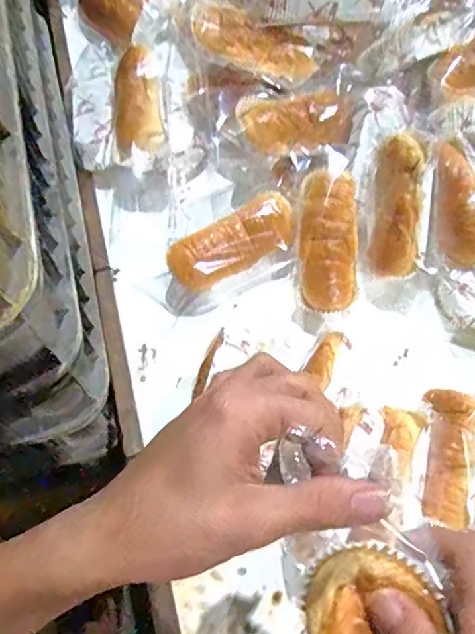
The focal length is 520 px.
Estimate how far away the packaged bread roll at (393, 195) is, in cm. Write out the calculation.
Opposite edges: (402, 132), (392, 277)
Physical span ≈ 14.8 cm
Span in the image = √((402 − 392)² + (277 − 132)²) = 145 px
Depth = focal length × physical span ÷ span in the image = 520 × 14.8 ÷ 145 = 53.1 cm
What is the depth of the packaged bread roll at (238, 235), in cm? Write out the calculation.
Opposite edges: (173, 277), (293, 210)
Physical span ≈ 14.5 cm
Span in the image = √((293 − 173)² + (277 − 210)²) = 137 px
Depth = focal length × physical span ÷ span in the image = 520 × 14.5 ÷ 137 = 55.0 cm
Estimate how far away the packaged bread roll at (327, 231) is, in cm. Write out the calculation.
Opposite edges: (326, 166), (326, 313)
Physical span ≈ 15.2 cm
Span in the image = 313 − 166 = 147 px
Depth = focal length × physical span ÷ span in the image = 520 × 15.2 ÷ 147 = 53.8 cm
